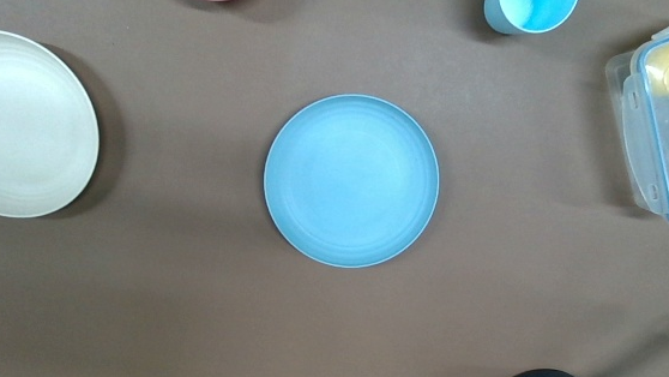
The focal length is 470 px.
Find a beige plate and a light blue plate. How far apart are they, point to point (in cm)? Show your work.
Beige plate: pixel (22, 124), depth ~ 50.6 cm
Light blue plate: pixel (351, 180), depth ~ 55.0 cm
Difference in the image plane ~ 36.7 cm
Depth difference = 55.0 - 50.6 = 4.4 cm
Distance = sqrt(difference in the image plane**2 + depth difference**2) = sqrt(36.7**2 + 4.4**2) = 37.0 cm
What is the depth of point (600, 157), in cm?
55.5
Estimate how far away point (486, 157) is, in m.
0.552
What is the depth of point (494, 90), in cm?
53.3
